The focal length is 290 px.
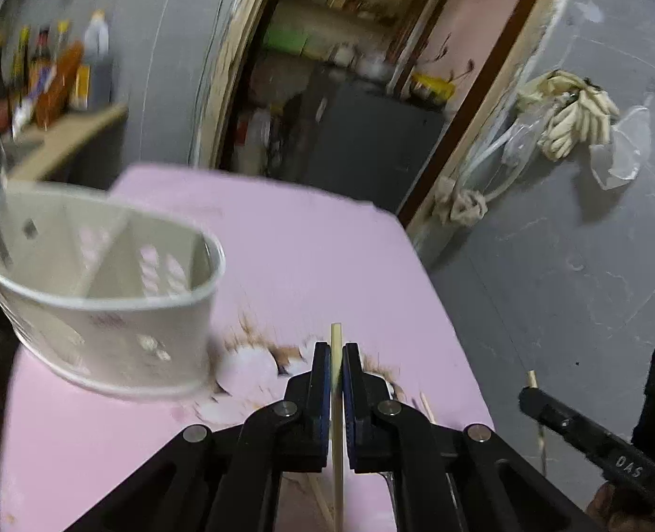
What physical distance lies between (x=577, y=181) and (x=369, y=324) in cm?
67.3

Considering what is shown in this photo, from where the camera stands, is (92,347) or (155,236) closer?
(92,347)

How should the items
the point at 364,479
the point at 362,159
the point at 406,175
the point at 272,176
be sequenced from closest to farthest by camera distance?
the point at 364,479 < the point at 362,159 < the point at 406,175 < the point at 272,176

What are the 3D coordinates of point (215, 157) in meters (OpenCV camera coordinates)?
(-0.306, -0.296, 0.715)

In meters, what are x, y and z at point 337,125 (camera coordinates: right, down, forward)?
(0.035, -0.525, 0.996)

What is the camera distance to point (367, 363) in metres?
0.273

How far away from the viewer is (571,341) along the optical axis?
48.4 cm

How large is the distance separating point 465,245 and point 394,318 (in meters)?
0.687

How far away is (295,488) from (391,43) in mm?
2085

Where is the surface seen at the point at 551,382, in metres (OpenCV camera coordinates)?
(0.540, 0.277, 0.507)

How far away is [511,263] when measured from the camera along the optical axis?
703 mm

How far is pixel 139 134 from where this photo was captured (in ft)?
1.869

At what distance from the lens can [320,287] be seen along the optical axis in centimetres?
32.2

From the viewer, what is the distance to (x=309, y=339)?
0.268 metres

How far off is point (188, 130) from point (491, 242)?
90.1 centimetres

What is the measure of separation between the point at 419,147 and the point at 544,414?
1.199m

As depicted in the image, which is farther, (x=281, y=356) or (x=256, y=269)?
(x=256, y=269)

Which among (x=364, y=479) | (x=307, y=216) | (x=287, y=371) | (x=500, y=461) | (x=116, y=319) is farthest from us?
(x=307, y=216)

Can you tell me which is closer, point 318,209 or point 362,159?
point 318,209

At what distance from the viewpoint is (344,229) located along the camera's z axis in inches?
16.52

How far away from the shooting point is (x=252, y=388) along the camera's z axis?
212mm

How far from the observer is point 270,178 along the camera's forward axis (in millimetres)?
1742

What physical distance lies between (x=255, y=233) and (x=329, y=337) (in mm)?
150
